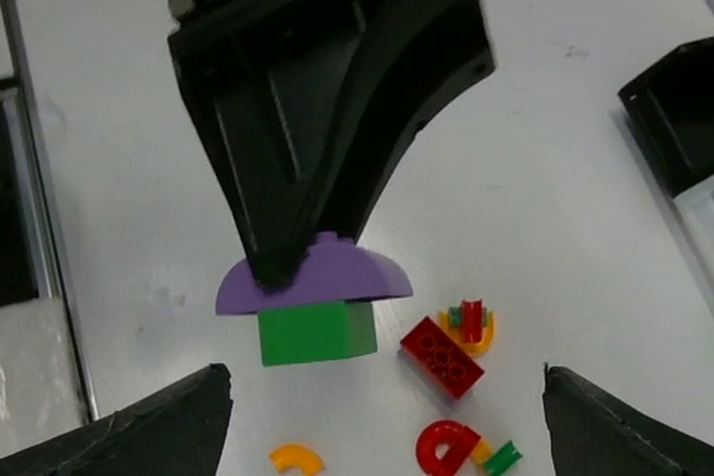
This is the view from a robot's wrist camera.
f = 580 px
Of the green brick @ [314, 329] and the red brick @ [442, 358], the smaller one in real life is the green brick.
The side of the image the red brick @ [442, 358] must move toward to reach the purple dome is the left.
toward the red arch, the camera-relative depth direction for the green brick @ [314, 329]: farther
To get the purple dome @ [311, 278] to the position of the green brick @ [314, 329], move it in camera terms 0.1 centimetres right, 1.7 centimetres down and 0.1 centimetres back.
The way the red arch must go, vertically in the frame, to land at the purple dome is up.
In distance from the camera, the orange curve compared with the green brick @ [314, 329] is farther.
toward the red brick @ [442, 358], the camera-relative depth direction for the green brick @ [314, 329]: farther
